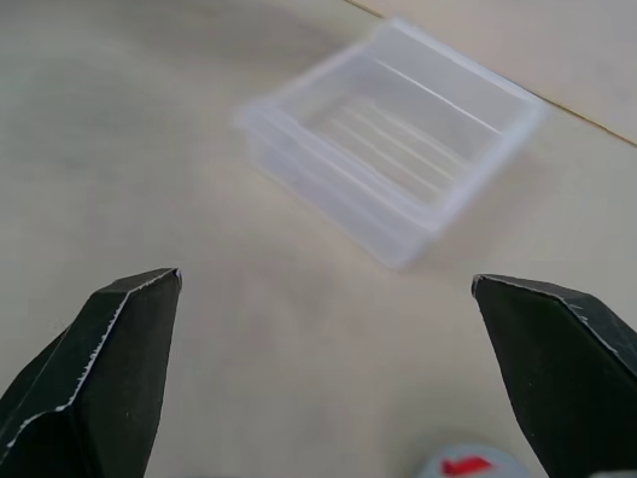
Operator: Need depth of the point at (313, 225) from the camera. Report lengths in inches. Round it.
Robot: Approximately 9 in
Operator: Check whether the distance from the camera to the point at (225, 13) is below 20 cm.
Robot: No
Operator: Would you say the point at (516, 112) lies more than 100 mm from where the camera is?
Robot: Yes
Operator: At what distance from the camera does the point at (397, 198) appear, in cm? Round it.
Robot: Approximately 19 cm
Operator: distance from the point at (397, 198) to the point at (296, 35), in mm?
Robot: Approximately 162 mm
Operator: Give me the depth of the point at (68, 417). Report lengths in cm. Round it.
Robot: Approximately 6 cm
